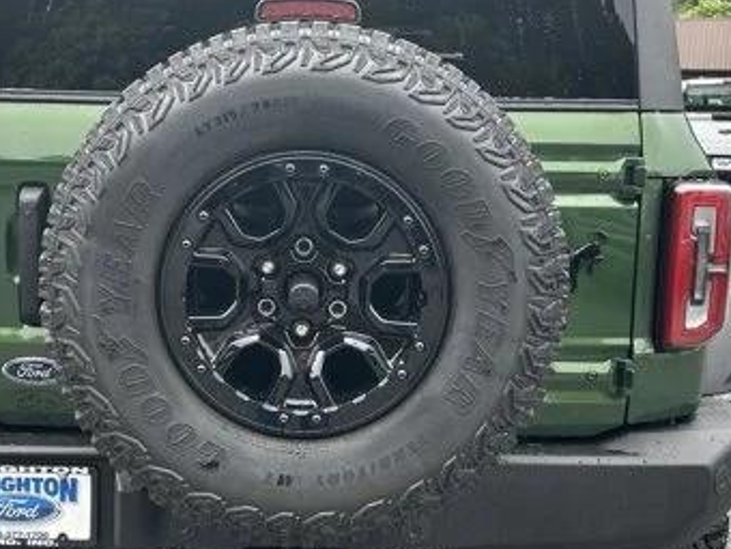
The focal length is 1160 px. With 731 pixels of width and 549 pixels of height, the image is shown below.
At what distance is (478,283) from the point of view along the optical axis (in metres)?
2.25

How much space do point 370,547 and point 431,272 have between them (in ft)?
1.99

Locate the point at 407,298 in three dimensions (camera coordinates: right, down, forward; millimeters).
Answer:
(83, 47, 2334)

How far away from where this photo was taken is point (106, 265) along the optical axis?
2207mm

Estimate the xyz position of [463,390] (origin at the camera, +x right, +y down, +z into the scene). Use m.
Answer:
(0.19, 0.23, 2.27)

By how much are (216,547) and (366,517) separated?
1.33ft

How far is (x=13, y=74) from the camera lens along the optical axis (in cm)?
262

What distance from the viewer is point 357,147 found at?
2238 mm

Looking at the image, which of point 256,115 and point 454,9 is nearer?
point 256,115

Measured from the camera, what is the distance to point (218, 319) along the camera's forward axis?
2277 millimetres

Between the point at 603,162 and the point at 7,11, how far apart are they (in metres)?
1.41

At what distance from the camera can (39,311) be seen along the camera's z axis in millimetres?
2389

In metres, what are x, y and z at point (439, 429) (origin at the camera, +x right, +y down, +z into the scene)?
(0.14, 0.30, 2.27)

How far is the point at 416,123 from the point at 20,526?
4.01 feet

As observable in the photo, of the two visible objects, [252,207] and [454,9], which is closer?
[252,207]

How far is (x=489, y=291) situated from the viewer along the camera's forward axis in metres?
2.25

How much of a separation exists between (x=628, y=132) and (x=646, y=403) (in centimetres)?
62

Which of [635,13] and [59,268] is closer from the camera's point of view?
[59,268]

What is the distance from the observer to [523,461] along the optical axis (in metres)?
2.52

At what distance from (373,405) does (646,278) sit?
763 mm

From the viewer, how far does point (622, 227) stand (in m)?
2.63
